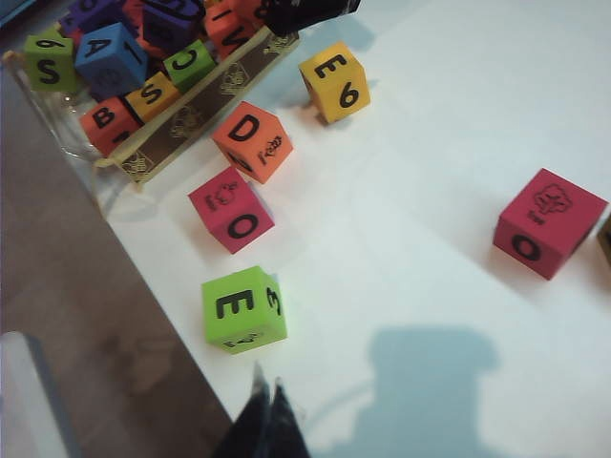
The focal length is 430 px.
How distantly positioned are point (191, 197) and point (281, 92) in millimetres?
182

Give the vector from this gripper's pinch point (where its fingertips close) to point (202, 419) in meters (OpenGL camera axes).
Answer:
(-0.272, -0.462, -1.038)

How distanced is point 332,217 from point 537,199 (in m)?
0.173

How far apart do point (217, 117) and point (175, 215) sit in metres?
0.129

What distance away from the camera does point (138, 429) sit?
1.168 metres

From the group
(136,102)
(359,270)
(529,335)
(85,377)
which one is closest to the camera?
(529,335)

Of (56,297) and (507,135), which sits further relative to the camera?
(56,297)

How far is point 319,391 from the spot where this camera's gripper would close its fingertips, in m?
0.263

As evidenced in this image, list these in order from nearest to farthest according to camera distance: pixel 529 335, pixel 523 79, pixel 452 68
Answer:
1. pixel 529 335
2. pixel 523 79
3. pixel 452 68

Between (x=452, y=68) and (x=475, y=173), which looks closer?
(x=475, y=173)

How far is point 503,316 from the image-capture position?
331 mm

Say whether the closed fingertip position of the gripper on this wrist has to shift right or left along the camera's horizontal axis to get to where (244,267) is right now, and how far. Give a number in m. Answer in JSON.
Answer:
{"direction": "left", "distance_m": 0.054}

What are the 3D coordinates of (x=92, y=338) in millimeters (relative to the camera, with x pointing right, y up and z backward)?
(-672, -340, -1339)

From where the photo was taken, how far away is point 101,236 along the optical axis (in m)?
1.521

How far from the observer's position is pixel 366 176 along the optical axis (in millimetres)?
420

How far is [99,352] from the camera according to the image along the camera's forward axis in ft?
4.297

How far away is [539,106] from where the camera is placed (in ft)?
1.324

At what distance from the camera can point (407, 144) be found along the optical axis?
16.71 inches

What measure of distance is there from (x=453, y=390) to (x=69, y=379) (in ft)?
4.339

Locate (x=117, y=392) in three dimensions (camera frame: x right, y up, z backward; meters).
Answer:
(-0.546, -0.467, -1.234)

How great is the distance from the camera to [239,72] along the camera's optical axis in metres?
0.498

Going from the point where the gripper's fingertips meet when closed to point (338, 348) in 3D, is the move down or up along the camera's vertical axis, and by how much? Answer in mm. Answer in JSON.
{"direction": "down", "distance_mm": 61}

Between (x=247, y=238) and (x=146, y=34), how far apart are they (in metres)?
0.275

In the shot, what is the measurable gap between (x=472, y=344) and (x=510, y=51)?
0.301 meters

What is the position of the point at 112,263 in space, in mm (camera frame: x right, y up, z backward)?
(-663, -121, -1452)

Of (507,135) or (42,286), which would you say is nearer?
(507,135)

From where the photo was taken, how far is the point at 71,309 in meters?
1.412
